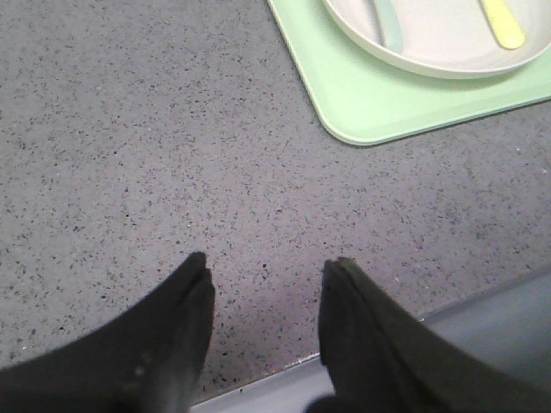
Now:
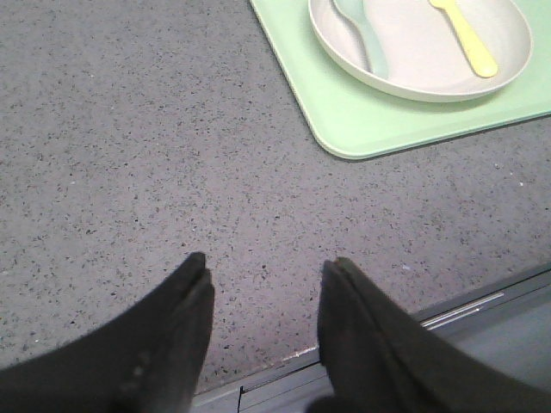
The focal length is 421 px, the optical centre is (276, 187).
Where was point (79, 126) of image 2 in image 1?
[64, 110]
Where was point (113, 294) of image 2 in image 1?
[103, 297]
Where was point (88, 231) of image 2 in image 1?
[75, 228]
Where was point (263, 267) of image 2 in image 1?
[264, 266]
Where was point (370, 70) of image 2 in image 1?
[383, 43]
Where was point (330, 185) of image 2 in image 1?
[336, 174]
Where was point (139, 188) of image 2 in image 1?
[130, 179]
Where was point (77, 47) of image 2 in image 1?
[60, 18]
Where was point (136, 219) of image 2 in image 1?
[127, 214]
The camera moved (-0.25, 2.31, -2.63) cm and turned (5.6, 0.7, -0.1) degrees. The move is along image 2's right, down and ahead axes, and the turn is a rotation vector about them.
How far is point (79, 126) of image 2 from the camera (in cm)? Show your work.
Same point in image 1: (64, 110)
Lens distortion: small
Without the rotation = (64, 110) rotated by (-5.6, -0.7, 0.1) degrees = (60, 151)
Shift in y = 151 - 126 = 25 px
Pixels from centre = 151 - 187 = -36 px
Depth = (focal length * move down - pixels from centre * move ahead) / shift = (421 * 2.31 - (-36) * (-2.63)) / 25 = (972.51 - 94.68) / 25 = 877.83 / 25 = 35.1 cm
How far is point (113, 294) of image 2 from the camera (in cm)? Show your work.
Same point in image 1: (103, 297)
Lens distortion: small
Without the rotation = (103, 297) rotated by (-5.6, -0.7, 0.1) degrees = (91, 343)
Shift in y = 343 - 294 = 49 px
Pixels from centre = 343 - 187 = 156 px
Depth = (focal length * move down - pixels from centre * move ahead) / shift = (421 * 2.31 - 156 * (-2.63)) / 49 = (972.51 - (-410.28)) / 49 = 1382.79 / 49 = 28.2 cm
